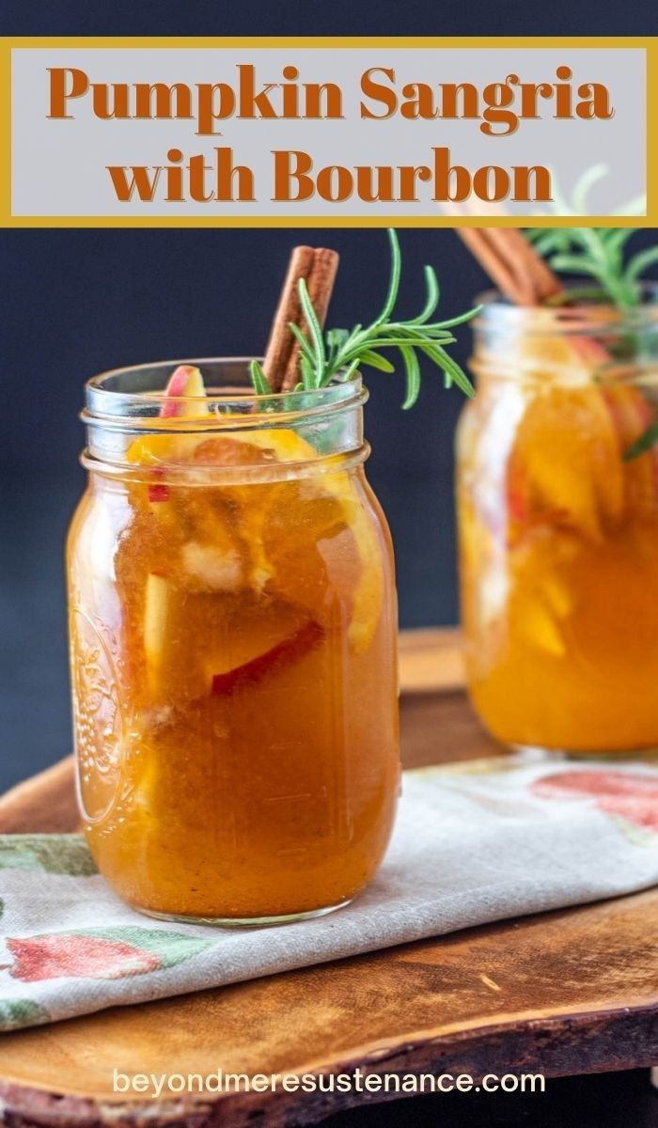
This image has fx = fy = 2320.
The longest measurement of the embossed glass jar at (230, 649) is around 13.0 cm.
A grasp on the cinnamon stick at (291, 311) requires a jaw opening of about 1.1 cm.
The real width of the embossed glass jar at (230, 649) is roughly 7.4 cm.
